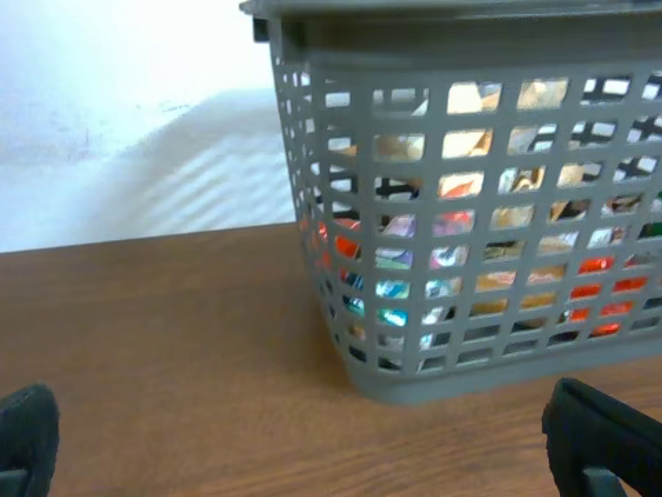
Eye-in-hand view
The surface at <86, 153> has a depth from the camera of 549 millimetres.
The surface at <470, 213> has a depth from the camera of 257 millimetres.
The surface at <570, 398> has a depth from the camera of 88 millimetres.
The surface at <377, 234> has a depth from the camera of 255 millimetres.
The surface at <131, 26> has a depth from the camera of 497 millimetres.
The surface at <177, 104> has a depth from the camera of 546 millimetres.
